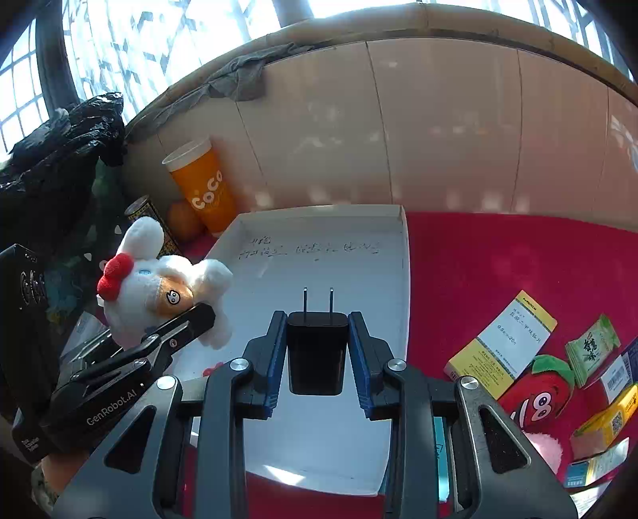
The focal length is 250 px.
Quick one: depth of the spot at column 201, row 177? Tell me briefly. Roughly 33.0 cm from the viewpoint.
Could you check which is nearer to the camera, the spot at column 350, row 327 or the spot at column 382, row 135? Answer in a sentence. The closer one is the spot at column 350, row 327.
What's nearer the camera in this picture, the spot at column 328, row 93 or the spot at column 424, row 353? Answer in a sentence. That's the spot at column 424, row 353.
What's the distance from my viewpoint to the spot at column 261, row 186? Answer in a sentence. It's about 39.4 cm away.
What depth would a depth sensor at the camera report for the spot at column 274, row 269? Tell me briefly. Looks like 32.3 cm.
